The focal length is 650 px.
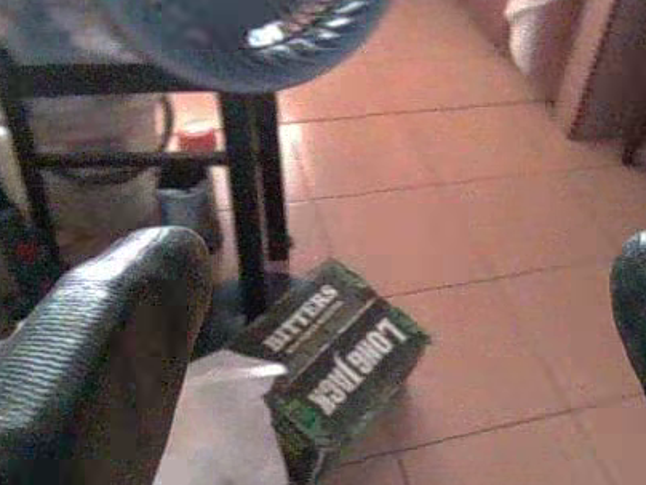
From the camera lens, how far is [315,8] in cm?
50.0

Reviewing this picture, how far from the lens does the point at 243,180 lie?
765mm

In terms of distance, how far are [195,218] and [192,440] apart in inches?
24.82

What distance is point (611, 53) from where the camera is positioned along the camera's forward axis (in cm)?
126.8

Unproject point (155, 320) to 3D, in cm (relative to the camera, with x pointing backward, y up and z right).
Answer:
(-8.1, -1.0, -2.0)

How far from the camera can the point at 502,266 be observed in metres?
1.106

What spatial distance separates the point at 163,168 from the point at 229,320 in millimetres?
260

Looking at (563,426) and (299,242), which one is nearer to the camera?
(563,426)

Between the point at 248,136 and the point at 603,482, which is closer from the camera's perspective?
the point at 248,136

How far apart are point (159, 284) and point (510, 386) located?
93.3 cm

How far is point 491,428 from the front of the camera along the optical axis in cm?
90.2

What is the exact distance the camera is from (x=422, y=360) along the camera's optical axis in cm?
97.1

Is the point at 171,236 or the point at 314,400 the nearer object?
the point at 171,236

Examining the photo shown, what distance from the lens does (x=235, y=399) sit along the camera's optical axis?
1.534 feet

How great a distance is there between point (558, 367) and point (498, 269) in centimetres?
20.3

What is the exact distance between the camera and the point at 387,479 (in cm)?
85.7

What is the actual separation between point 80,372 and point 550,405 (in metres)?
0.956

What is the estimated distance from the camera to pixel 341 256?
1106mm

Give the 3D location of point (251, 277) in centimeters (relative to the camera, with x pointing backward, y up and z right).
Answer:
(-86.2, -4.6, -9.2)

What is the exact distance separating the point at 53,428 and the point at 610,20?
4.516 ft

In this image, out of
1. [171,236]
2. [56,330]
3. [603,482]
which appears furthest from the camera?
[603,482]

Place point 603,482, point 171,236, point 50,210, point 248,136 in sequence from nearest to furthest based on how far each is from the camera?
point 171,236 < point 248,136 < point 603,482 < point 50,210

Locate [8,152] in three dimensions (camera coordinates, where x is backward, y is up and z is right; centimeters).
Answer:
(-93.4, 12.5, -43.5)
